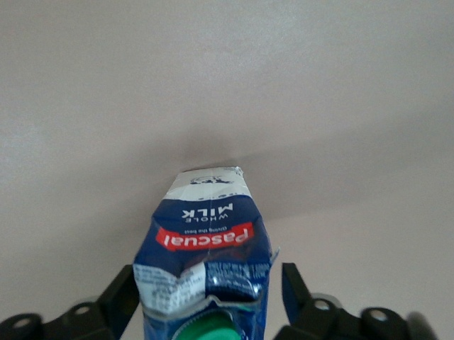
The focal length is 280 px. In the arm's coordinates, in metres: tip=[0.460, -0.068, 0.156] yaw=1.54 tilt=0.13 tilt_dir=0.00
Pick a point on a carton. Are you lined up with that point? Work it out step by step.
Carton: pixel (205, 255)
Going straight down, the gripper lands at: (210, 270)
Gap right in the image ≈ -0.001 m
Gap up in the image ≈ 0.025 m
Image right, in the arm's axes = (cos(yaw), sin(yaw)) = (cos(1.54), sin(1.54)) = (0.031, 1.000)
Image up, in the arm's axes = (-sin(yaw), cos(yaw)) = (-1.000, 0.031)
Move = gap right * image right + gap up * image up = -0.001 * (0.031, 1.000) + 0.025 * (-1.000, 0.031) = (-0.025, 0.000) m
New position = tip + move = (0.460, -0.068) + (-0.025, 0.000) = (0.435, -0.068) m
Length of the move = sqrt((-0.025)^2 + 0.000^2) = 0.025 m
Lined up (within 0.02 m)? 0.025 >= 0.02, so no
